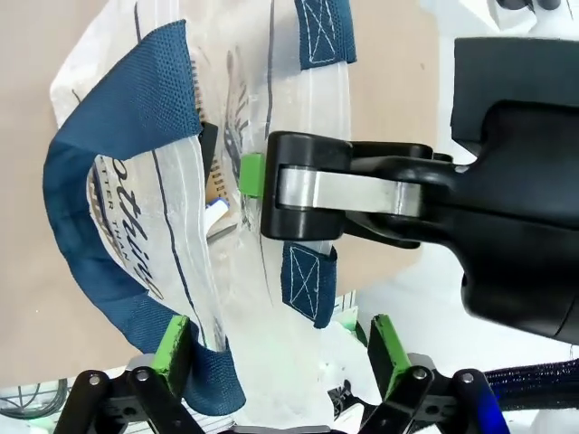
Q1. Estimate how far from the lens the spot at (18,262) is. Answer in cm.
A1. Approximately 28.2 cm

Q2. Estimate how far from the lens the spot at (403,168) is. Answer in cm.
A2. Approximately 8.4 cm

Q3. Estimate how far from the lens the spot at (412,186) is. Answer in cm.
A3. Approximately 8.4 cm

Q4. Estimate how far from the lens the spot at (386,193) is. Answer in cm.
A4. Approximately 8.5 cm

Q5. Estimate how far from the lens the spot at (79,392) is. Answer in cm.
A5. Approximately 7.6 cm

Q6. Estimate how far from the lens the spot at (353,194) is. Answer in cm.
A6. Approximately 8.4 cm

Q7. Depth estimate for the spot at (356,89), please. Answer in cm.
A7. Approximately 55.3 cm

